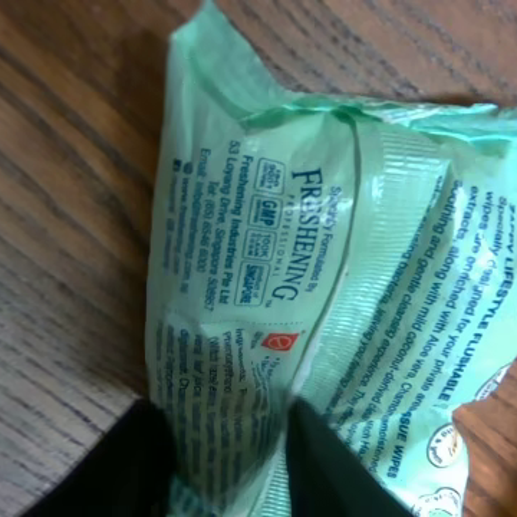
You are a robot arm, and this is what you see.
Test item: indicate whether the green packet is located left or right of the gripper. right
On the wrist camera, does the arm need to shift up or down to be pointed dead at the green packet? up
